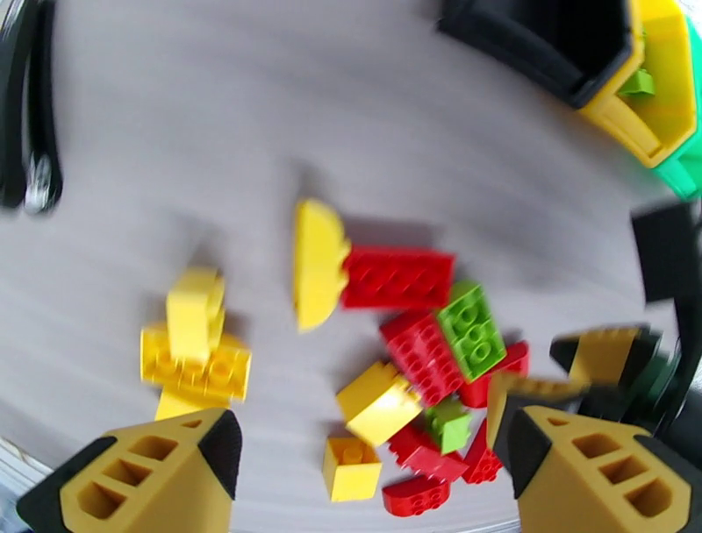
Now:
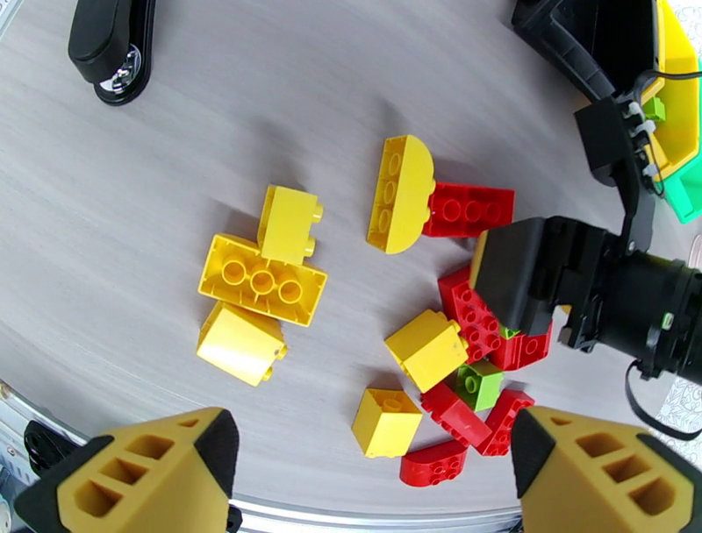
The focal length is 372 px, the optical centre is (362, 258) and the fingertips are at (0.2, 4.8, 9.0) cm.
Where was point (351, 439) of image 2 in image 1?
[321, 483]
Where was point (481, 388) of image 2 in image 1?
[444, 433]
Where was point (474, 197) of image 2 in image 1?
[400, 265]
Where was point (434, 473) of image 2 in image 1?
[415, 506]
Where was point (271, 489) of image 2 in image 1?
[259, 525]
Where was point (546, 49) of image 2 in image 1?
[484, 45]
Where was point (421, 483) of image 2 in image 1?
[405, 513]
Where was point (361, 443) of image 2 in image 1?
[328, 489]
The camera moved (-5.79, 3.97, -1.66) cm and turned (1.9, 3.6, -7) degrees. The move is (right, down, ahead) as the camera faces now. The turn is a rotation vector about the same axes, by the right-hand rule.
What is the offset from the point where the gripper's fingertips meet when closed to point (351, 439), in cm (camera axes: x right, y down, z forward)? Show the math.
In image 1: (321, 483)
Lens distortion: too large to triangulate
Depth by eye ≈ 25.2 cm
Right of the camera ≈ -0.9 cm
Down from the camera ≈ 13.6 cm
From the fingertips = (right, down, depth) - fingertips = (-0.9, 13.6, 25.2) - (0.2, 4.8, 9.0) = (-1.1, 8.8, 16.2) cm
If I closed now, would that point be between the fingertips? no
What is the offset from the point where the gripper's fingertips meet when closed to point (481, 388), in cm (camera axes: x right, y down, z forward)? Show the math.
In image 1: (444, 433)
Lens distortion: small
Without the rotation = (444, 433) rotated by (-1.9, -3.6, 7) degrees = (398, 454)
Shift in x = 398 - 481 = -83 px
Pixels from centre = 398 - 362 = 36 px
Depth = (focal length × move right - pixels from centre × move ahead) / shift = (372 × (-5.79) - 36 × (-1.66)) / (-83) = (-2153.88 - (-59.76)) / (-83) = -2094.12 / (-83) = 25.2 cm
Right of the camera ≈ 8.8 cm
Down from the camera ≈ 9.7 cm
From the fingertips = (right, down, depth) - fingertips = (8.8, 9.7, 25.2) - (0.2, 4.8, 9.0) = (8.6, 4.9, 16.2) cm
If I closed now, would that point be between the fingertips? no
